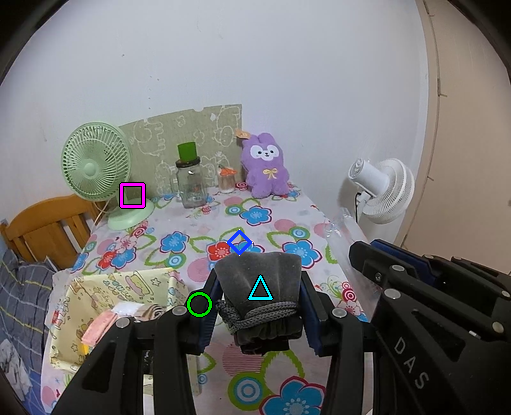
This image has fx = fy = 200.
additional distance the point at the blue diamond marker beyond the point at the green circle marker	0.35 m
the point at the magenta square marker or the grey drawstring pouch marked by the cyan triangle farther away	the point at the magenta square marker
